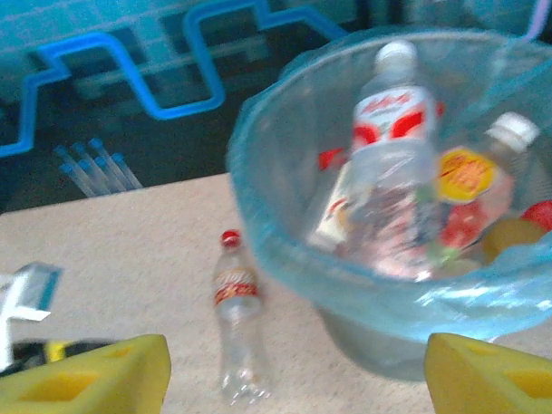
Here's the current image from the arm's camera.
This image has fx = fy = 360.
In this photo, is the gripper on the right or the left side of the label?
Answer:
right
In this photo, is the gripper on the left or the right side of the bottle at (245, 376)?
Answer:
right
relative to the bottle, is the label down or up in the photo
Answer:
up
